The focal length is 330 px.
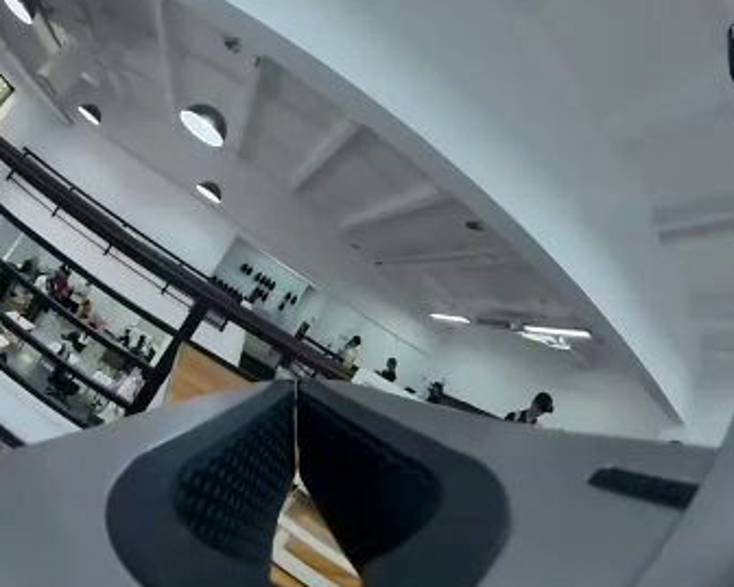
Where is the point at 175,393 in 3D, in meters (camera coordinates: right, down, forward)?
(-0.401, 0.237, 0.646)

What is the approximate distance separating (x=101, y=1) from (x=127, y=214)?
11.837 ft

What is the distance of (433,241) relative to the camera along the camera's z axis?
5.30 metres

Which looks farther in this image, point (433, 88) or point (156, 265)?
point (433, 88)

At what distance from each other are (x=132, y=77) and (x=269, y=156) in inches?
102.01

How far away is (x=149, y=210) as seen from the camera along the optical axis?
496.1 cm

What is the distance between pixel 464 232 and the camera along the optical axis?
15.579 ft

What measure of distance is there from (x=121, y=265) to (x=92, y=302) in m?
1.73

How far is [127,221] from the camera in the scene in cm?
477.1

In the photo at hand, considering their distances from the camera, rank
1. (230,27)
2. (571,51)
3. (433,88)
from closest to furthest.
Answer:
(230,27)
(433,88)
(571,51)

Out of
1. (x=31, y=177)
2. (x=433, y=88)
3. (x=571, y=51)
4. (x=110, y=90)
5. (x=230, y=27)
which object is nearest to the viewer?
(x=31, y=177)

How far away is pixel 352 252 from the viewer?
21.367 feet

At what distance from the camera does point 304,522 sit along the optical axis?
1.668 ft

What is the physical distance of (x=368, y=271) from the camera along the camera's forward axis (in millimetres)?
6651

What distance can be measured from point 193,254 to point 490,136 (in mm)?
5384

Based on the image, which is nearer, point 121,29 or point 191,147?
point 121,29

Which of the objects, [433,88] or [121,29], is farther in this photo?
[121,29]

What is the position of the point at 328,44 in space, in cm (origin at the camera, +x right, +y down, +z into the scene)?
(-13.6, -118.2, 129.2)

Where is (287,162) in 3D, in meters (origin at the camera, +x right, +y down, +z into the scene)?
(-1.221, -2.061, 4.807)

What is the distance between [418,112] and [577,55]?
5.156ft

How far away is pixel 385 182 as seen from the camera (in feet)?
14.79

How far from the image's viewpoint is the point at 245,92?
3.52 meters

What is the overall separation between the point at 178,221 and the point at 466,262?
5.07 meters
